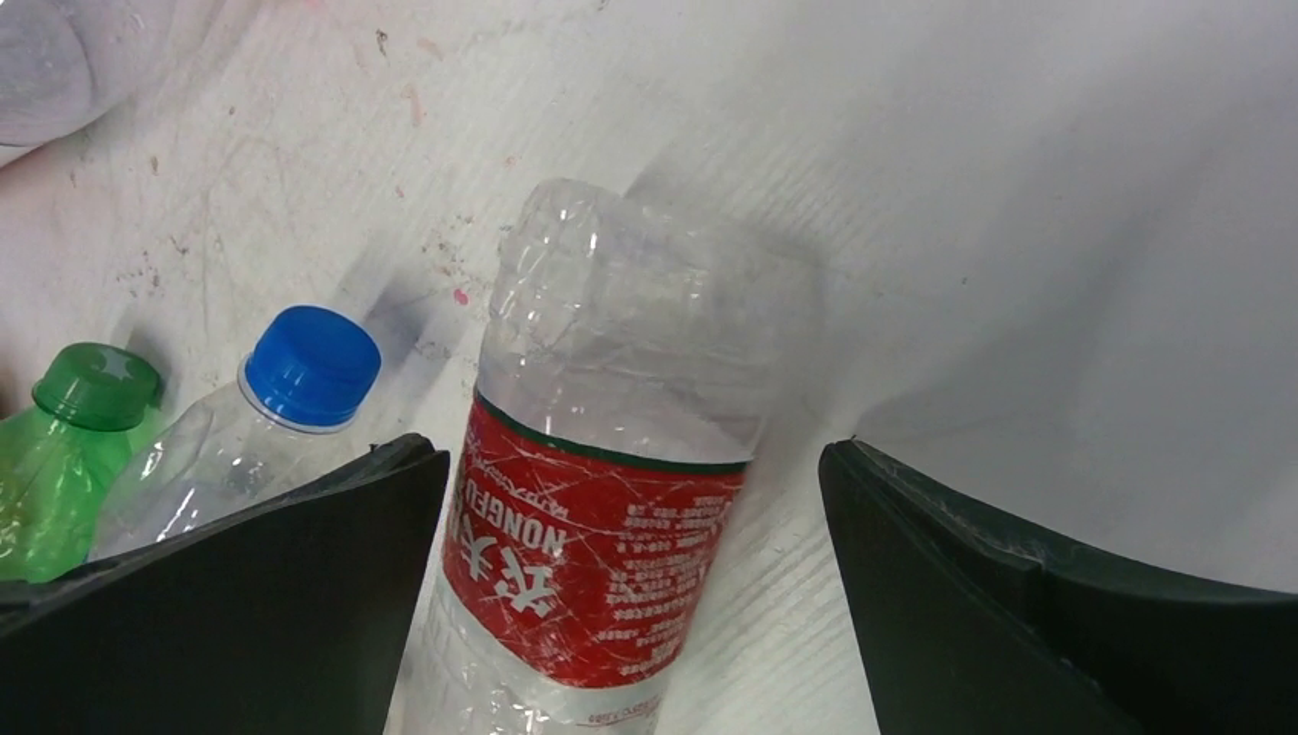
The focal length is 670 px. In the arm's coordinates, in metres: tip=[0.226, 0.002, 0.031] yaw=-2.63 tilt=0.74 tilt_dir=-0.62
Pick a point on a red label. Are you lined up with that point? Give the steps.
Red label: at (583, 532)
Going straight down, the gripper lands at: (630, 448)
Error right in the picture: about 0.004 m
Error up in the picture: about -0.006 m
Picture right, in the arm's axes = (cos(yaw), sin(yaw)) = (cos(-2.63), sin(-2.63)) = (-0.872, -0.490)
Picture up, in the arm's axes = (-sin(yaw), cos(yaw)) = (0.490, -0.872)
Move = error right * picture right + error up * picture up = 0.004 * (-0.872, -0.490) + (-0.006) * (0.490, -0.872) = (-0.006, 0.003) m
Target = tip + move = (0.226, 0.002) + (-0.006, 0.003) = (0.220, 0.005) m
Length of the move = sqrt((-0.006)^2 + 0.003^2) = 0.007 m
Lined up (within 0.02 m)? 0.007 < 0.02, so yes
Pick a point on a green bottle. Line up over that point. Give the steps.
Green bottle: at (69, 440)
Going straight down, the gripper lands at: (630, 448)
Error right in the picture: about -0.213 m
Error up in the picture: about -0.025 m
Picture right, in the arm's axes = (cos(yaw), sin(yaw)) = (cos(-2.63), sin(-2.63)) = (-0.872, -0.490)
Picture up, in the arm's axes = (-sin(yaw), cos(yaw)) = (0.490, -0.872)
Move = error right * picture right + error up * picture up = -0.213 * (-0.872, -0.490) + (-0.025) * (0.490, -0.872) = (0.173, 0.126) m
Target = tip + move = (0.226, 0.002) + (0.173, 0.126) = (0.399, 0.128) m
Length of the move = sqrt(0.173^2 + 0.126^2) = 0.214 m
Lined up before the move (within 0.02 m)? 0.214 >= 0.02, so no
